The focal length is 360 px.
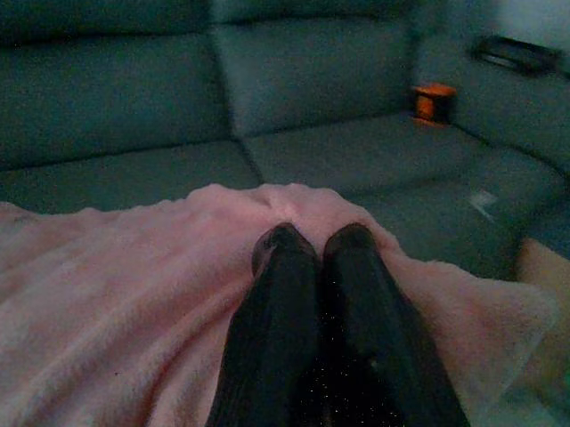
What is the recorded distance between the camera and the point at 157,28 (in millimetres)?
809

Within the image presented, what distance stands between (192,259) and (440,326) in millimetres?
65

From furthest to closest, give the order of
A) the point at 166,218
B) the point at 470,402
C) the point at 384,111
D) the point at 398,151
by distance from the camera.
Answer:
the point at 384,111 → the point at 398,151 → the point at 166,218 → the point at 470,402

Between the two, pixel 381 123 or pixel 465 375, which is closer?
pixel 465 375

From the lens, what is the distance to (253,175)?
739 mm

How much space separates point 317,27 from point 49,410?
3.143 feet

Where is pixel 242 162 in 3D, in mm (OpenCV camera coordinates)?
(-89, -101, 784)

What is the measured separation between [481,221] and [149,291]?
2.137ft

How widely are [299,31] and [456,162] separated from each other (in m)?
0.482

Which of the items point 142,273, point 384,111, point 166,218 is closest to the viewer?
point 142,273

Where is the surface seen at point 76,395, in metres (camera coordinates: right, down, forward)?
(-0.044, 0.039, 0.075)

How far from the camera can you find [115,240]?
130mm

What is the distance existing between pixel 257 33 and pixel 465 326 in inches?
35.61

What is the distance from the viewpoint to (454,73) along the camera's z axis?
2.980 ft

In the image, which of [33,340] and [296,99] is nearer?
[33,340]

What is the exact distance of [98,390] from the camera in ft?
0.250

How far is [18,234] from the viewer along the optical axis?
136 mm

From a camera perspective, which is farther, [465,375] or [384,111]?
[384,111]

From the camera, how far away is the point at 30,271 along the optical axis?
0.376 ft

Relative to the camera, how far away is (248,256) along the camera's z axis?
10.4 centimetres

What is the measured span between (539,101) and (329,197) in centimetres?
89.1

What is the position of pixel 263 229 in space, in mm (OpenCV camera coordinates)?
(-6, 6, 113)

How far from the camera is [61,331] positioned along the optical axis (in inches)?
3.58
